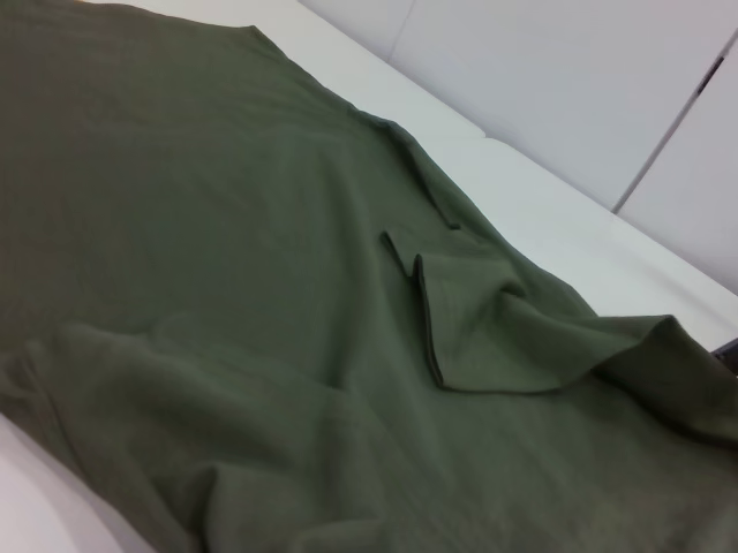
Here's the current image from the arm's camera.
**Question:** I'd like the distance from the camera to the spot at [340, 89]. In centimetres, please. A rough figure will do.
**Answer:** 79

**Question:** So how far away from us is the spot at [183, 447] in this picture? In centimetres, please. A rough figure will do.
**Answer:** 25

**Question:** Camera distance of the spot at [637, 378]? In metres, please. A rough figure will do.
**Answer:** 0.46

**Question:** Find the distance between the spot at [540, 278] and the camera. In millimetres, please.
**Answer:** 523

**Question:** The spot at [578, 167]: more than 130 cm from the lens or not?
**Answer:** no

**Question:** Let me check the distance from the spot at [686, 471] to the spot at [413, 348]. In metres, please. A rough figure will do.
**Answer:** 0.18

